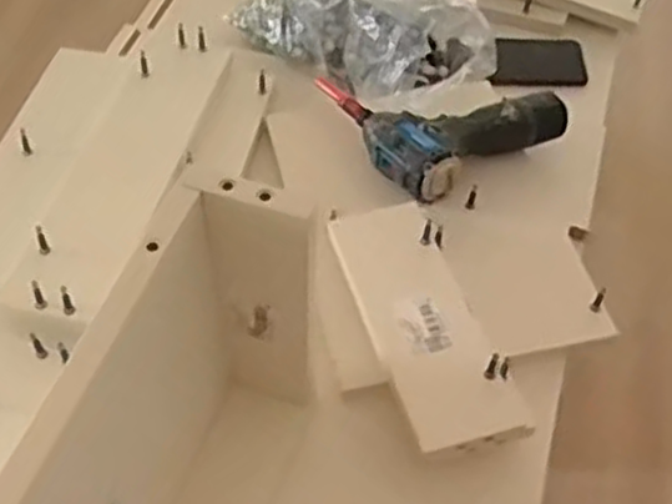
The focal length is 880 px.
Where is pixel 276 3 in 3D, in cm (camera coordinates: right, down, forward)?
(-7.1, -29.5, 104.8)

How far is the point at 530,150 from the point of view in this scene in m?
0.917

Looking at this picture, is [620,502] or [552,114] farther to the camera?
[620,502]

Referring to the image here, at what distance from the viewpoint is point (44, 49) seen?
2.246m

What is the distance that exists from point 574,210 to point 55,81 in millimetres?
592

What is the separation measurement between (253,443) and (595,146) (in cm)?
49.3

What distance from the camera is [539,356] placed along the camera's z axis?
765 millimetres

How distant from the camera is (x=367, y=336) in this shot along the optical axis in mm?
771

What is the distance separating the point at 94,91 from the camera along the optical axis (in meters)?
0.978

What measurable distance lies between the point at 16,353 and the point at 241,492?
22.8 centimetres

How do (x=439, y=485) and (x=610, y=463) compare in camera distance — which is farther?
(x=610, y=463)

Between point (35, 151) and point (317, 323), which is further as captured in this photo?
point (35, 151)

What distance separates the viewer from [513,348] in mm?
772

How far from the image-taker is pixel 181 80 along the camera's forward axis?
993mm

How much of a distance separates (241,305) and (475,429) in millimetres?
213

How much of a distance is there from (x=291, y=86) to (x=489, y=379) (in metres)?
0.442

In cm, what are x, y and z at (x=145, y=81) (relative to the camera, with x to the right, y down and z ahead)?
(-21.3, -19.0, 98.6)

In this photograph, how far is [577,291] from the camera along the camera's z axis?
83.5cm

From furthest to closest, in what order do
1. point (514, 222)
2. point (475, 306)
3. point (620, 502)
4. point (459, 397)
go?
point (620, 502) → point (514, 222) → point (475, 306) → point (459, 397)

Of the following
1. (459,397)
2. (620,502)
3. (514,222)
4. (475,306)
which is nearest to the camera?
(459,397)

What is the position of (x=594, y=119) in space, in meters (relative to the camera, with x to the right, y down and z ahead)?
(0.293, -0.151, 1.007)

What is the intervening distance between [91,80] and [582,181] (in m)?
0.550

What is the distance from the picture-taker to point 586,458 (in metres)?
1.524
